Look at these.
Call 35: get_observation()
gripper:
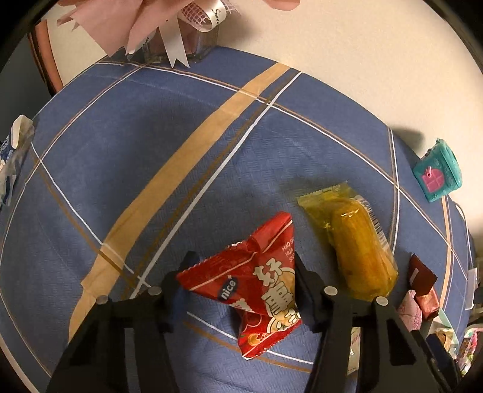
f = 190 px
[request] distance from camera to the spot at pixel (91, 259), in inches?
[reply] 4.3 inches
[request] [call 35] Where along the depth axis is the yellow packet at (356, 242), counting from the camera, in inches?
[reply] 4.3 inches
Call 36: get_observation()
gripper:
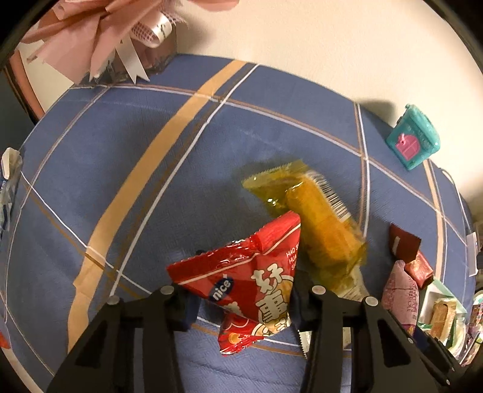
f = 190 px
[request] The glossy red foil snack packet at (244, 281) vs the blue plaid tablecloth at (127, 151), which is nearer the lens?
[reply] the glossy red foil snack packet
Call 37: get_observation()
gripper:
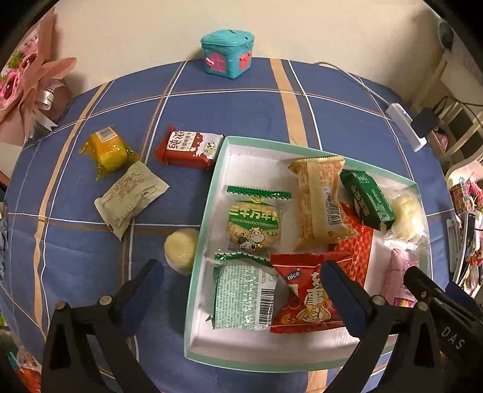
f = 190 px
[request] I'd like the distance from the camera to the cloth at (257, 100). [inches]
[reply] 10.1 inches
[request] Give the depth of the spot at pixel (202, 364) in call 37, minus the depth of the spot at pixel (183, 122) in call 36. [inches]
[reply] -2.0 inches
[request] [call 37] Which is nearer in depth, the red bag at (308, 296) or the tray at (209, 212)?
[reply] the red bag
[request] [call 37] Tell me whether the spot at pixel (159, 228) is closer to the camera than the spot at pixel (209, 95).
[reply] yes
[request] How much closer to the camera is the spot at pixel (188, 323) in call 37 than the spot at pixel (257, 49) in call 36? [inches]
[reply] 4.3 inches
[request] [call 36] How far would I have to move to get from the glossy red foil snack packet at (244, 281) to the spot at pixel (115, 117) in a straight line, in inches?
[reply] 10.1 inches
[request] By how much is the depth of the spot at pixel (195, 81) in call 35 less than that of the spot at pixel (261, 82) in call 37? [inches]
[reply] 3.0 inches
